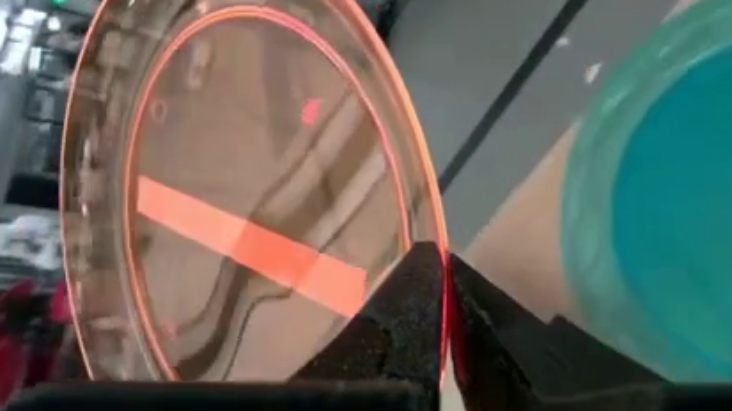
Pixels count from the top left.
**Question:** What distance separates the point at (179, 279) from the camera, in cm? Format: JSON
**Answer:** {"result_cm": 18.3}

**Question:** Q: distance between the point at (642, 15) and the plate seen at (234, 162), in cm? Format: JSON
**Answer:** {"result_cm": 148.3}

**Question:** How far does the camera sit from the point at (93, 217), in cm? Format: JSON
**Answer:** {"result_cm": 19.8}

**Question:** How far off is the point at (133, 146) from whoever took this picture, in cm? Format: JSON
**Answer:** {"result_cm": 19.0}

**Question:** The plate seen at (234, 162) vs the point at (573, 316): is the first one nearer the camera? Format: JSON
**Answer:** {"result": true}

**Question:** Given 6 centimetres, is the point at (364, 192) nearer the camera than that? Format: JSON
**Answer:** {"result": false}

